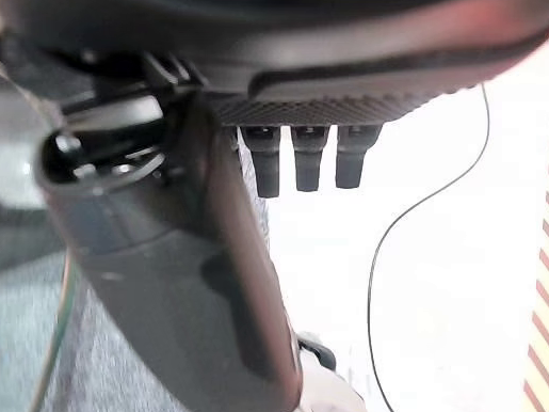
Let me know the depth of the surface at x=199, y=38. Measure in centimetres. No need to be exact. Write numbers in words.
Five centimetres
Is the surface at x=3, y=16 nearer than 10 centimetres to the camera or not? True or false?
True
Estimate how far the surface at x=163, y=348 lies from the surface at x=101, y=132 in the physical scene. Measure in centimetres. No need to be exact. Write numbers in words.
Five centimetres
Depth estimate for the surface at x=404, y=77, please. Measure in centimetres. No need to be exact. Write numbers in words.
Five centimetres
